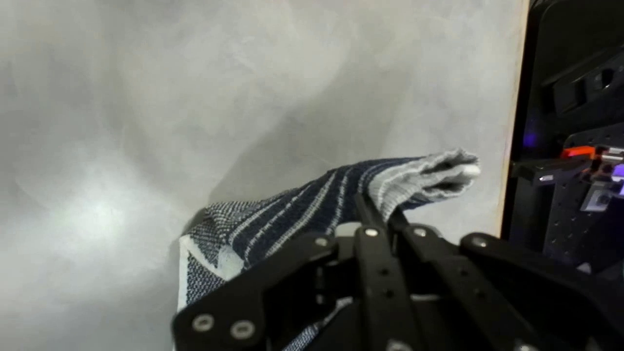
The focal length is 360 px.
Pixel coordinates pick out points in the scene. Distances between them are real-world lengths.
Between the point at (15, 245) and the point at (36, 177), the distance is 5.6 centimetres.
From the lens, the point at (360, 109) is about 29.6 centimetres away.
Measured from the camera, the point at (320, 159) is 30.1 centimetres away.
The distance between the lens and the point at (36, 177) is 24.5 centimetres.
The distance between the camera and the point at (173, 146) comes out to 26.3 centimetres.
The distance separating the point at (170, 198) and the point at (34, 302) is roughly 13.0 centimetres.
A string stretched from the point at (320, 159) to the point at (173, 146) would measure 11.5 centimetres.
